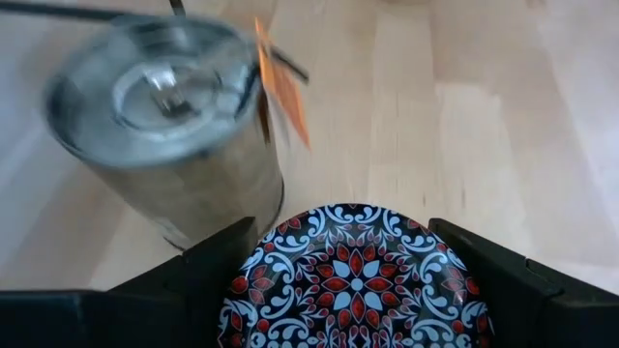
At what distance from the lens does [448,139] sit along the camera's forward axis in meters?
0.211

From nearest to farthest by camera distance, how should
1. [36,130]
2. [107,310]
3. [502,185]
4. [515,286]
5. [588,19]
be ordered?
1. [107,310]
2. [515,286]
3. [502,185]
4. [36,130]
5. [588,19]

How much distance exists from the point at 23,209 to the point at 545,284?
249 millimetres

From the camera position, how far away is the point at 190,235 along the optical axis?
0.144 m

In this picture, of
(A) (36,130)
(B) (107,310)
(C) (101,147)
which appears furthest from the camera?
(A) (36,130)

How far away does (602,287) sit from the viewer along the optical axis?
16.2 centimetres

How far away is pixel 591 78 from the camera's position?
0.795ft

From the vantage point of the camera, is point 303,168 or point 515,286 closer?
point 515,286

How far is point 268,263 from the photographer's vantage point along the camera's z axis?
0.239ft

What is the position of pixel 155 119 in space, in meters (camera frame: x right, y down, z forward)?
(-0.052, -0.019, 0.103)

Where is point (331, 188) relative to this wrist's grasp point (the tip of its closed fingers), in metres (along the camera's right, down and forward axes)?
(0.001, -0.012, 0.082)

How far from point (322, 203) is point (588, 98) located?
0.719ft

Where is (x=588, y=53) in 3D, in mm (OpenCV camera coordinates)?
(230, -103, 258)

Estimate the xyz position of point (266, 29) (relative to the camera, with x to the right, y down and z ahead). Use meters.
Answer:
(-0.040, -0.130, 0.273)

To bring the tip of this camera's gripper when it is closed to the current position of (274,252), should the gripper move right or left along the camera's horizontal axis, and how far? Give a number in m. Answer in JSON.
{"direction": "left", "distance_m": 0.019}

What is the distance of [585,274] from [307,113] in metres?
0.187

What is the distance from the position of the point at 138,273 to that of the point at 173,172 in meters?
0.095

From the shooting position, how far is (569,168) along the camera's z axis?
0.200 meters

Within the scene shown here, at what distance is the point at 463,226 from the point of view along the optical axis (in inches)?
7.06

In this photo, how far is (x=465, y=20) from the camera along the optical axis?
28.0 centimetres

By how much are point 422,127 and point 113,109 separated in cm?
18.2

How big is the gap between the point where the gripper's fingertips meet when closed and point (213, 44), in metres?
0.088

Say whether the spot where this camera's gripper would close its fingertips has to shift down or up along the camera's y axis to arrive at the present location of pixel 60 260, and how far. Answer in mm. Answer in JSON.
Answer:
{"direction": "down", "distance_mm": 26}

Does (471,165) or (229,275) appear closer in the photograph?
(229,275)

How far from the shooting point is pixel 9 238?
17.4 centimetres

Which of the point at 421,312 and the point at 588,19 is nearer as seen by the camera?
the point at 421,312

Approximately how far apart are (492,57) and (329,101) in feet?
0.475
